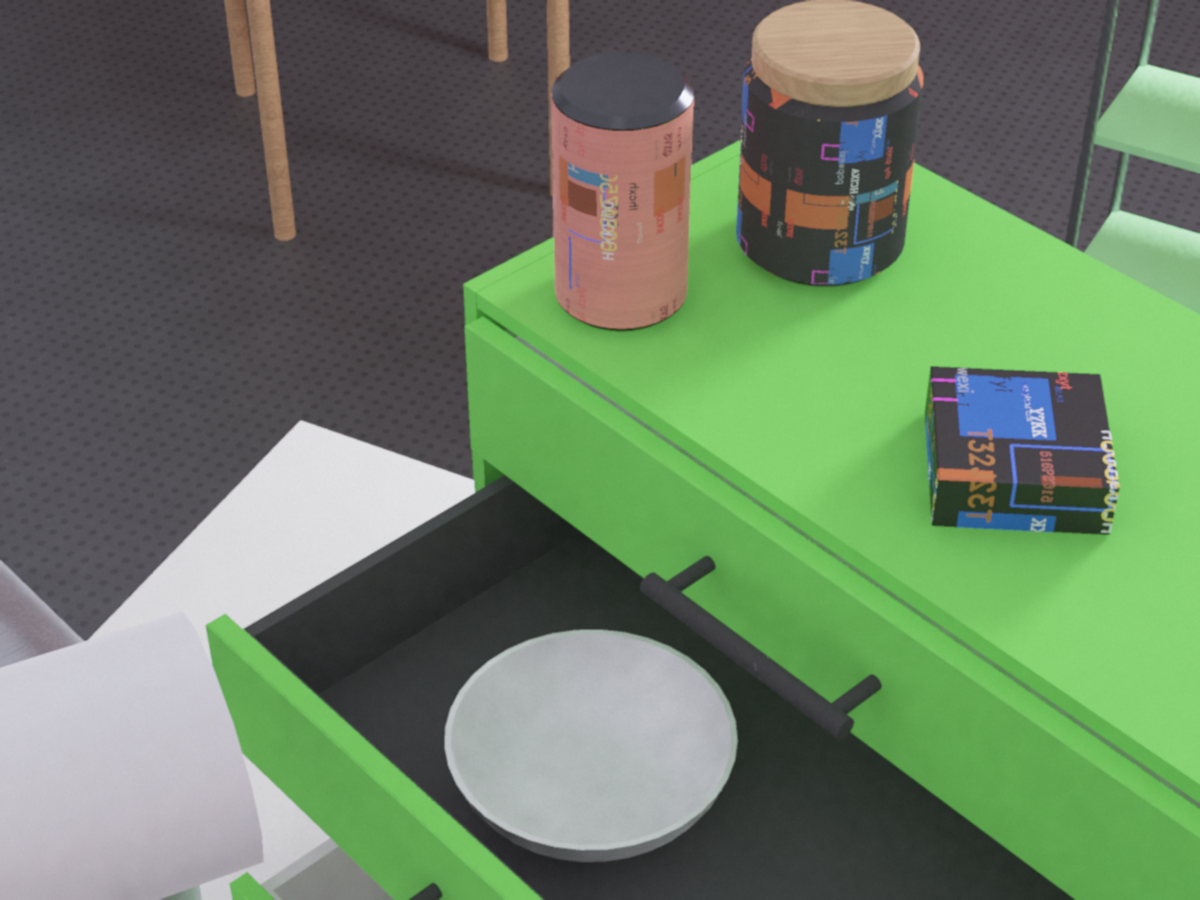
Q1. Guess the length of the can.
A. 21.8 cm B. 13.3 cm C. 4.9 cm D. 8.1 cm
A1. B.

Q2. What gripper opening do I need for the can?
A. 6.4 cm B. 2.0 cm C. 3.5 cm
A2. A.

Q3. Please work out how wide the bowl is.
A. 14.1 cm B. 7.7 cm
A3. A.

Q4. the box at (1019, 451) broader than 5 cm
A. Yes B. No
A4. A.

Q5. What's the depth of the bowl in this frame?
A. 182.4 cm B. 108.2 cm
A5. B.

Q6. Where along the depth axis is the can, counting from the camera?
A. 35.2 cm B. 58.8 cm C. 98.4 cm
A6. C.

